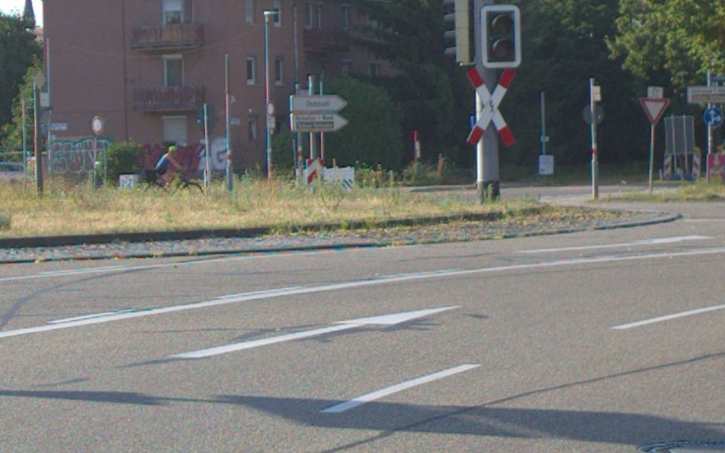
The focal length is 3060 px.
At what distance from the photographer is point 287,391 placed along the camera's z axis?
1772 centimetres

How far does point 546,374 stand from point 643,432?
3.45m

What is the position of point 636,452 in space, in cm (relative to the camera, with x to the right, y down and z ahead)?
(129, 106, 1456)

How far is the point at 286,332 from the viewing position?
22.3 meters

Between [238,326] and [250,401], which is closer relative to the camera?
[250,401]

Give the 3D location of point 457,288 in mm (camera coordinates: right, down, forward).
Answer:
(833, 542, 26907)

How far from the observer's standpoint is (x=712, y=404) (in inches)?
662

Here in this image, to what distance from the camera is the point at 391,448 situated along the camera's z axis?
1468 centimetres

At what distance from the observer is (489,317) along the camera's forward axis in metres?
23.4

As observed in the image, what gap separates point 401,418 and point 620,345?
464cm

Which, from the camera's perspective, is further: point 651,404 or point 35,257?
point 35,257

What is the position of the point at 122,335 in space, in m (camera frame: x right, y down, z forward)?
(-1.72, 0.78, 21.86)

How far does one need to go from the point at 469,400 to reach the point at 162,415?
179 cm

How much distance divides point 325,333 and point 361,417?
5853 millimetres

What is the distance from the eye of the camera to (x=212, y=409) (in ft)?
54.4

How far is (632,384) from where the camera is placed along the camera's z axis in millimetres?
18070

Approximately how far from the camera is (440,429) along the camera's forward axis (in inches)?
614

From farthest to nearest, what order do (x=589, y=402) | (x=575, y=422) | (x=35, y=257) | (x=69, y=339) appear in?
(x=35, y=257), (x=69, y=339), (x=589, y=402), (x=575, y=422)

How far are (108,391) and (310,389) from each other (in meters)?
1.19

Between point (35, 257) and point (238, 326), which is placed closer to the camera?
point (238, 326)

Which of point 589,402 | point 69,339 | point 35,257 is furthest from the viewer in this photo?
point 35,257

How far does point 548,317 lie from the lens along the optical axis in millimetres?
23339

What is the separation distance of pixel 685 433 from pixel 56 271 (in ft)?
49.1
